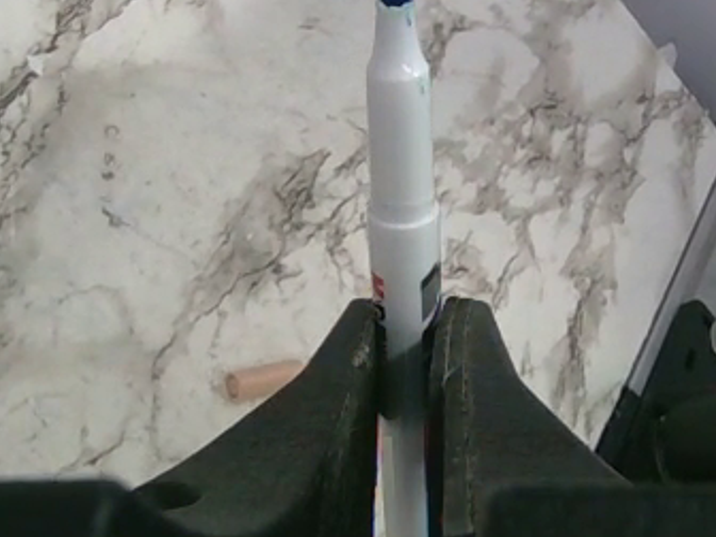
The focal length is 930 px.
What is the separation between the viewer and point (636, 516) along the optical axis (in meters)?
0.03

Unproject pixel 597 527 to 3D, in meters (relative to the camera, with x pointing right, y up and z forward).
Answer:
(0.009, -0.010, 0.034)

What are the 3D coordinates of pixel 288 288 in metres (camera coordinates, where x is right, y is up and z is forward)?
(-0.028, -0.008, 0.399)

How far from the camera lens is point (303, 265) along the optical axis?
1.335ft

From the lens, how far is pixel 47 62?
36.6cm

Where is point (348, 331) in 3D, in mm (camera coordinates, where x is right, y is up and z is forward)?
(-1, -8, 127)

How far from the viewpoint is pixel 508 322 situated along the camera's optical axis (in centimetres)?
46.8

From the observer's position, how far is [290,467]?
0.08m

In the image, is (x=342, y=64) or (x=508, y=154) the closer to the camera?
(x=342, y=64)

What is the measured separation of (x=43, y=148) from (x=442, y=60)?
225 mm

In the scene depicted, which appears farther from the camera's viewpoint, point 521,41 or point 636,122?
point 636,122

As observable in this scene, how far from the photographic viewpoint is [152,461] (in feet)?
1.14

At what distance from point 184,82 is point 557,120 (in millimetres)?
239

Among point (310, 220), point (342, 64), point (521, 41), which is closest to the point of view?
point (310, 220)

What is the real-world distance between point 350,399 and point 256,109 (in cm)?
32.9

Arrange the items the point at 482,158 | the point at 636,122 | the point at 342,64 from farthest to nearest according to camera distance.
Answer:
the point at 636,122
the point at 482,158
the point at 342,64

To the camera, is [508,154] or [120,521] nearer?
[120,521]

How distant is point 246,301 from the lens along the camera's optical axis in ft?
1.26

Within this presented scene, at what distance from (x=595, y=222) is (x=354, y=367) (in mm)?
444

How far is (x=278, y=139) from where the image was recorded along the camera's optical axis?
1.371ft

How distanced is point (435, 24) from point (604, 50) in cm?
15.0

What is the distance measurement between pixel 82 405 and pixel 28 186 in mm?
82

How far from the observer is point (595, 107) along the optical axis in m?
0.56
